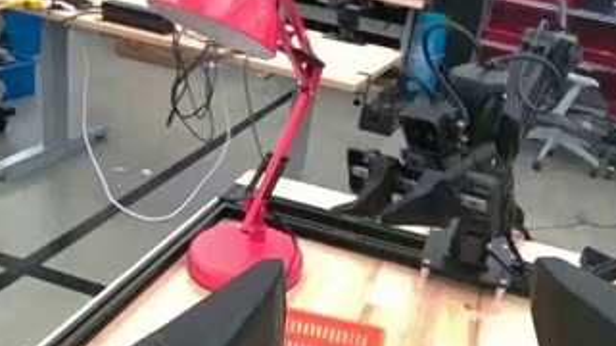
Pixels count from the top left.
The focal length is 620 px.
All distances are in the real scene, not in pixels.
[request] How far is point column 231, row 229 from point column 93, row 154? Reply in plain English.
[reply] Looks like 250 cm.
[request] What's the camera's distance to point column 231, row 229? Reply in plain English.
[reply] 85 cm, roughly.
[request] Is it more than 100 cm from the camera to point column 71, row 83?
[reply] Yes
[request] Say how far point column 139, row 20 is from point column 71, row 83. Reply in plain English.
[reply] About 96 cm apart.
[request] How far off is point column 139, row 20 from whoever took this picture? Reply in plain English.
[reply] Depth: 230 cm.
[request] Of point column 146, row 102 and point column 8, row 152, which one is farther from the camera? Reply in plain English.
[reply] I'd go with point column 146, row 102.
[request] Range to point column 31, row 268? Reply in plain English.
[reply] 223 cm from the camera.
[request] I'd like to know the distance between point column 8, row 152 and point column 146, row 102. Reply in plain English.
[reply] It comes to 105 cm.
